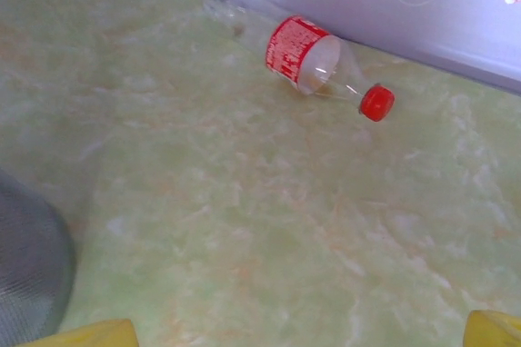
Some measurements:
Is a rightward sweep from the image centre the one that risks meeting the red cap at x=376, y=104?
yes
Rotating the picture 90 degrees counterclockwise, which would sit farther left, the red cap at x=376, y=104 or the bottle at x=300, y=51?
the bottle
